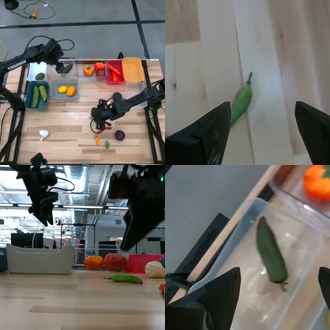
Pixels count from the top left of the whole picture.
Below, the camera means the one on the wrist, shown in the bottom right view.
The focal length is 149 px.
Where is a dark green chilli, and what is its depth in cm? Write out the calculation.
Position in the image: (271, 256)
Edge pixels: (258, 223), (284, 290)
Span in the image = √((284 - 258)² + (290 - 223)²) = 72 px
Real span ≈ 13.9 cm
Distance = focal length × real span / span in the image = 149 × 13.9 / 72 = 28.8 cm
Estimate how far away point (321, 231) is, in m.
0.297
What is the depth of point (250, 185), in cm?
126.7
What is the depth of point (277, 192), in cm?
21.7
